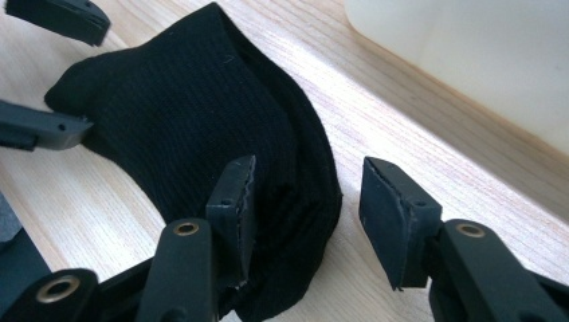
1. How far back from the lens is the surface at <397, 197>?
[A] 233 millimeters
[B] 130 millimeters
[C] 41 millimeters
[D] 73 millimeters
[D]
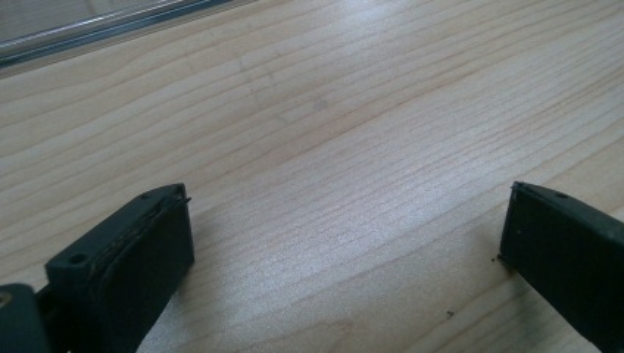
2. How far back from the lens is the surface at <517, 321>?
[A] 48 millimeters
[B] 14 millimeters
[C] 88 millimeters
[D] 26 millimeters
[C]
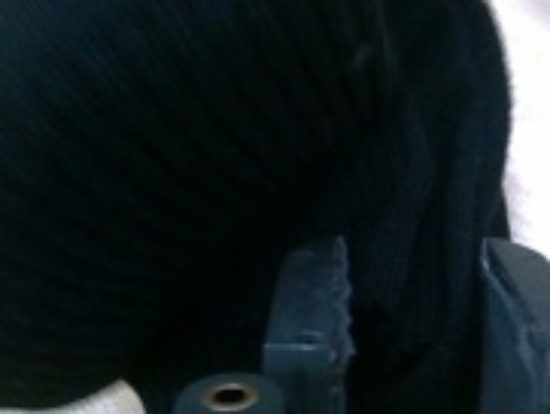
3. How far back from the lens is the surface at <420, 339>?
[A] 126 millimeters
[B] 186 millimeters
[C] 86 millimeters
[C]
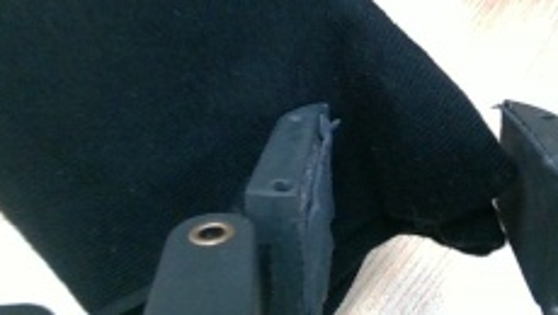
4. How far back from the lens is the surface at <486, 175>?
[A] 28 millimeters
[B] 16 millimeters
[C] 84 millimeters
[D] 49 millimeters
[C]
